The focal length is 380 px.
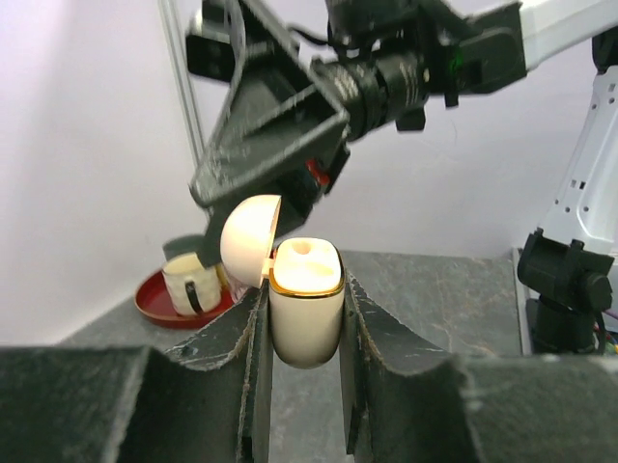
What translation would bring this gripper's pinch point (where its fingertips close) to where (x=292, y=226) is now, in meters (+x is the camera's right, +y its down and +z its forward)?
(-0.014, -0.024, 0.121)

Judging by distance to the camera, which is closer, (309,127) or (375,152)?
(309,127)

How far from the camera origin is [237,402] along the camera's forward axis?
0.063m

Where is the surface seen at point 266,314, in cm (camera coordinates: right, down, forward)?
(-1.4, 2.3, 10.8)

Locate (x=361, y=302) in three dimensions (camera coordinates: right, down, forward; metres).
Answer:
(0.014, 0.021, 0.113)

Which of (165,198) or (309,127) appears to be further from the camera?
(165,198)

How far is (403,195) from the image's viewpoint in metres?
0.794

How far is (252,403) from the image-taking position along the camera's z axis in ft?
0.255

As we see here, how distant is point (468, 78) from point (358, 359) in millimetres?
256

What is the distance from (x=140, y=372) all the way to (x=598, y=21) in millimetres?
432

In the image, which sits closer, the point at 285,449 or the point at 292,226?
the point at 292,226

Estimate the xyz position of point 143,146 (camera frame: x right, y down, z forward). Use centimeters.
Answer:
(-37.5, -19.1, 82.4)

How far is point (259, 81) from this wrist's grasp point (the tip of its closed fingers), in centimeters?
11.4

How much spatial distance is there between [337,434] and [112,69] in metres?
0.769

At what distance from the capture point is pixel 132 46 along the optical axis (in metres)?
0.783

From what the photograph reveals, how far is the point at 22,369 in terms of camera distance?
33 mm

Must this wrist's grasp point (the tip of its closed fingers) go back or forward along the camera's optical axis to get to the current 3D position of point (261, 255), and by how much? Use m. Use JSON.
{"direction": "back", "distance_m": 0.031}

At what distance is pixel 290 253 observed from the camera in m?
0.109

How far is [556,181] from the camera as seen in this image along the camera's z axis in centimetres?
68.4

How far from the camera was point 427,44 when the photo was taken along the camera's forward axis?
0.900 ft

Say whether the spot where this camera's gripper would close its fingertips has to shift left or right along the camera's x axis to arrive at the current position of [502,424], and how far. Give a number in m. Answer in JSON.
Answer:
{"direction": "right", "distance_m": 0.017}

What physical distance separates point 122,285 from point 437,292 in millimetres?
632

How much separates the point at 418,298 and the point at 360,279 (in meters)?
0.125

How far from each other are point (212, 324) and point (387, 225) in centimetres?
75.7

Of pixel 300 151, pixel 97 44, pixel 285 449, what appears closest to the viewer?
pixel 300 151

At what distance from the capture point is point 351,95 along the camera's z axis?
9.63 inches

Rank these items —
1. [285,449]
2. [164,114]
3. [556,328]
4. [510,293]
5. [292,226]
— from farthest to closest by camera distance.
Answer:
[164,114] → [510,293] → [556,328] → [285,449] → [292,226]
